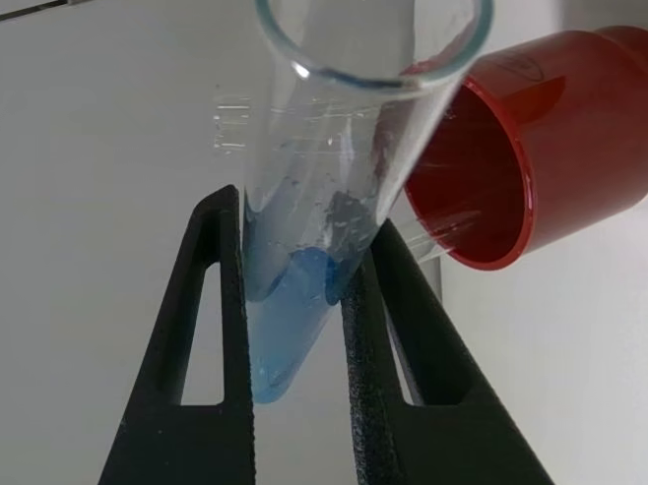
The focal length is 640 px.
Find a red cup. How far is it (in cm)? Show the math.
Pixel: (569, 130)
Endpoints: (509, 49), (591, 223)
Size in pixels = √((591 - 509)² + (223 - 49)²) = 192 px
Actual size ≈ 7.2 cm
Depth = focal length × actual size / size in pixels = 640 × 7.2 / 192 = 24.0 cm
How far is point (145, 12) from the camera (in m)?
0.329
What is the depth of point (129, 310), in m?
0.389
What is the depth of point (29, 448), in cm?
39.9
